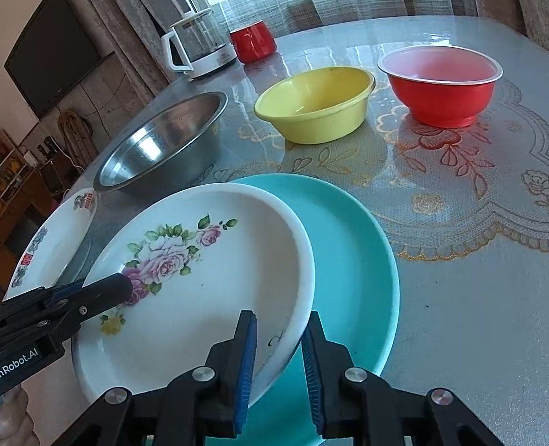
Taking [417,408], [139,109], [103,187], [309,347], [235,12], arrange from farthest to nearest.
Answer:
[139,109]
[235,12]
[103,187]
[309,347]
[417,408]

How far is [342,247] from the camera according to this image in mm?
166

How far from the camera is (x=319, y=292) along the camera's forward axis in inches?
5.98

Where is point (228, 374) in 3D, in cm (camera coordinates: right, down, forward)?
(-1.4, 4.5, 7.7)

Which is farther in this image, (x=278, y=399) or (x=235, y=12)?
(x=235, y=12)

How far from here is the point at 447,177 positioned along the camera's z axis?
0.571 ft

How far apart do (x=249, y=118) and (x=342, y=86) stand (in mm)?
128

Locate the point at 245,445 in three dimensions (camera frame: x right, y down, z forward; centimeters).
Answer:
(-1.4, 10.1, 10.2)

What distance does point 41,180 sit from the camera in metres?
1.964

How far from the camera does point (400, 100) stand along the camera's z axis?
0.719ft

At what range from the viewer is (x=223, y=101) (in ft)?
0.896

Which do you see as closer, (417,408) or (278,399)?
(417,408)

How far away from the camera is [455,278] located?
128 millimetres

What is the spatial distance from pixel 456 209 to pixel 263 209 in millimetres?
121

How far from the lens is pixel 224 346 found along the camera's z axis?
0.301 feet

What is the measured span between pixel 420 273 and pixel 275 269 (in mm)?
78

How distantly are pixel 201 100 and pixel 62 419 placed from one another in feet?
1.180

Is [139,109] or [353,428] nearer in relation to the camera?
[353,428]

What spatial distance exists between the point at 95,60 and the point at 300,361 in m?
1.711

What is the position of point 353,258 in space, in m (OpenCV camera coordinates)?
(0.044, 0.020, 0.157)

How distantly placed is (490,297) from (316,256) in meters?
0.104

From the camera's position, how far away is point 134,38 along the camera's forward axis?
0.959 metres

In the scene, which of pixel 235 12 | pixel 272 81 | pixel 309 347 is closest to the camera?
pixel 309 347
